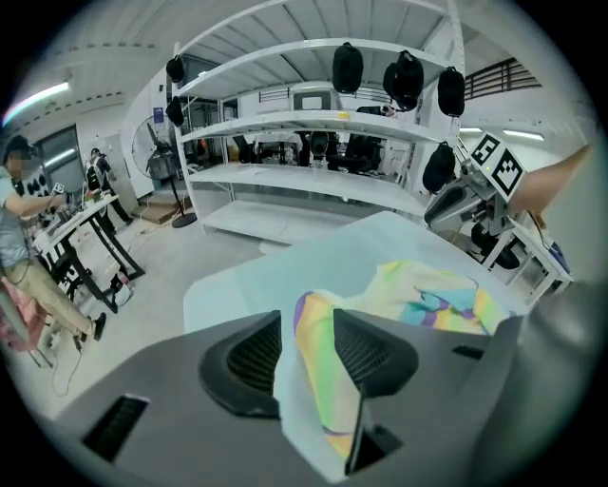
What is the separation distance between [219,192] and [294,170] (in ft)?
4.22

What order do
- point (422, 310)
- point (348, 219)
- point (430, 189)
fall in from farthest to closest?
point (348, 219), point (430, 189), point (422, 310)

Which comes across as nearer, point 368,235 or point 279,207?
point 368,235

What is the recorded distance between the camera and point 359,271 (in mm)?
248

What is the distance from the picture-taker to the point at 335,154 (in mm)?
1468

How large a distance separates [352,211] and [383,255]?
1.31 m

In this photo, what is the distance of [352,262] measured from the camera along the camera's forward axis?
26.5 cm

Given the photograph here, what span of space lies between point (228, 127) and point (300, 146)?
144.6 centimetres

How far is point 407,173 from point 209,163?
5.69 meters

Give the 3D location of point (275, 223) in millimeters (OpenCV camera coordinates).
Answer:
(-277, -182, 1319)

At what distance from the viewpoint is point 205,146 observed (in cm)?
368.0

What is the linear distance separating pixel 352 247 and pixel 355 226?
94mm

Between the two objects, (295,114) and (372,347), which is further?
(295,114)

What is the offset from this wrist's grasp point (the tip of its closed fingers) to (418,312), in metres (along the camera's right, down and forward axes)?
(0.155, 0.047, 0.050)

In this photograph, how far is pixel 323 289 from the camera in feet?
0.71

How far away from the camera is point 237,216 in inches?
55.50

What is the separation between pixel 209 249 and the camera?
1238 millimetres

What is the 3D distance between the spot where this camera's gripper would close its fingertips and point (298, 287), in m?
0.11

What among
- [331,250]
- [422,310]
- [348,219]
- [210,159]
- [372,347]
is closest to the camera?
[372,347]

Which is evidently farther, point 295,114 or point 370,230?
point 295,114

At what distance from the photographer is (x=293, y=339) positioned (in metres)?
0.15

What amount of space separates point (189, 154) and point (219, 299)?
18.098ft

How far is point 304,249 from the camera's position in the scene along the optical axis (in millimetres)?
289

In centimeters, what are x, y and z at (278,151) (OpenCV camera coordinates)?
(-54.4, -192.7, 271.0)

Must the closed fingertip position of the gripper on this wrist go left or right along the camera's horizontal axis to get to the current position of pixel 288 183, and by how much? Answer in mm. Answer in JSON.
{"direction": "left", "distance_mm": 110}

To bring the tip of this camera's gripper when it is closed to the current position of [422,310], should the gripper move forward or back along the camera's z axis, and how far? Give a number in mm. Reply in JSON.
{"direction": "forward", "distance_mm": 51}

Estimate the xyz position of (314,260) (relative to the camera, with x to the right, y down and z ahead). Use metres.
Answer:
(0.020, 0.034, 0.268)
